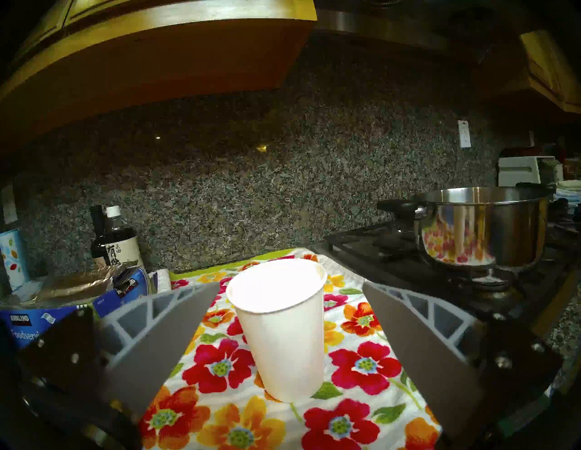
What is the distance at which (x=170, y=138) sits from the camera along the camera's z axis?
0.53 m

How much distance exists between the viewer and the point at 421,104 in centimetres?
71.6

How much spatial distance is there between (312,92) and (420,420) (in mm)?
716

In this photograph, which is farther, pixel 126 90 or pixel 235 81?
pixel 235 81

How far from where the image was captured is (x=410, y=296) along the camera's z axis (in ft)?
0.27

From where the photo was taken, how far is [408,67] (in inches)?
26.79

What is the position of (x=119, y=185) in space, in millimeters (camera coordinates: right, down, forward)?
(-437, -105, 511)

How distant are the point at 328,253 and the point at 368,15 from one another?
719 mm

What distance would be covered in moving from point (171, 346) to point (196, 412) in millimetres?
159

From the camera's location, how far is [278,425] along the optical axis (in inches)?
6.01

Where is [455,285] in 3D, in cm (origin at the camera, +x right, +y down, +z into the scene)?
(22.4, 8.0, 27.3)

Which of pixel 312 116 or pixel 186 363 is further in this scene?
pixel 312 116

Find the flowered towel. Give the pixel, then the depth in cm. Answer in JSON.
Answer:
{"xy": [220, 368], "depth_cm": 22.6}

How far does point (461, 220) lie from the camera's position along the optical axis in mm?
239

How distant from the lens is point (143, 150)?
51.6cm

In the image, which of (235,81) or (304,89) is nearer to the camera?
(235,81)

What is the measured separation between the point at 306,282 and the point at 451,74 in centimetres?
106.8

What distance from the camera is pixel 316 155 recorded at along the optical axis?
2.101 feet
